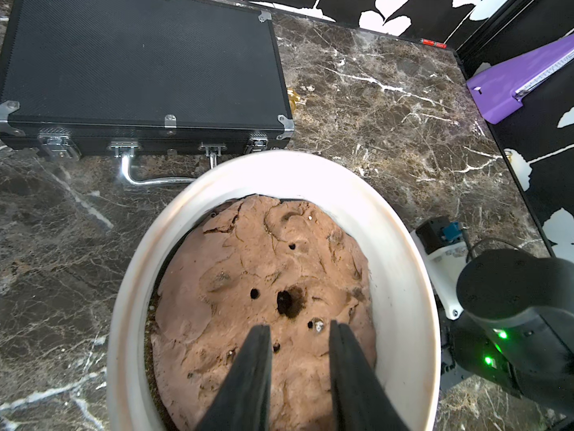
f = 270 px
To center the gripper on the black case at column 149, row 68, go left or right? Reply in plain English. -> Aligning the TCP with the black case at column 149, row 68 requires a shift to the left.
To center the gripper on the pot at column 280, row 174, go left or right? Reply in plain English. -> Aligning the TCP with the pot at column 280, row 174 requires a shift to the left.
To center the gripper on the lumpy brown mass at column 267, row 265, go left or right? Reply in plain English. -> Aligning the TCP with the lumpy brown mass at column 267, row 265 requires a shift to the left.
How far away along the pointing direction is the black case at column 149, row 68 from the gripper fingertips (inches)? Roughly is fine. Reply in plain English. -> Along where the gripper points, the separation between its tips and the black case at column 149, row 68 is 11 in.
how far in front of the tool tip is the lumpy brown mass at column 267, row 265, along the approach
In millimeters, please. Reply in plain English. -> The fingertips would come level with the lumpy brown mass at column 267, row 265 after a forward move of 102 mm.
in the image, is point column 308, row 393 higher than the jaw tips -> No.
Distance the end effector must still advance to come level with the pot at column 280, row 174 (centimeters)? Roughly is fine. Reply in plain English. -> Ignoring sideways offset, the pot at column 280, row 174 is ahead of the fingertips along the tool axis by 14 cm.
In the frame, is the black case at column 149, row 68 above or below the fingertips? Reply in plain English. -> The black case at column 149, row 68 appears above the fingertips in the frame.
